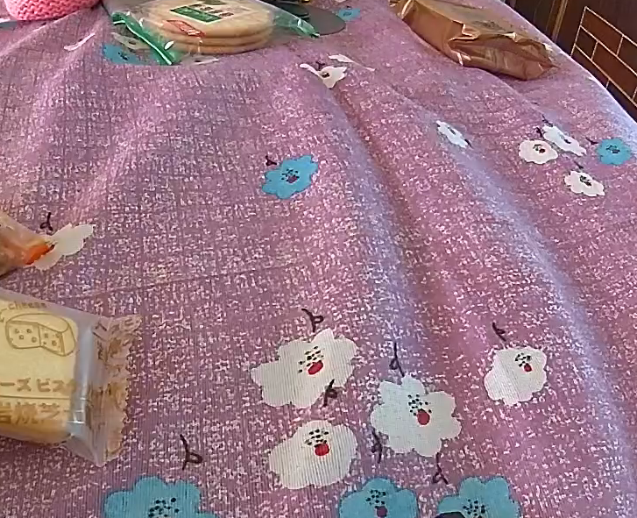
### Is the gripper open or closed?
The gripper can't be clearly seen in this photo, so there's no telling.

### How far is it from the surface at (201, 313) over to the tablecloth near (354, 216)?
0.064 m

### Depth estimate for the surface at (29, 424), please.
0.100 m

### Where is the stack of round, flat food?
In a clear and green plastic package

### Range to the tablecloth near (354, 216)?
0.182 m

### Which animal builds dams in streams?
The beaver

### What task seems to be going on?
Possibly handling packaged snacks

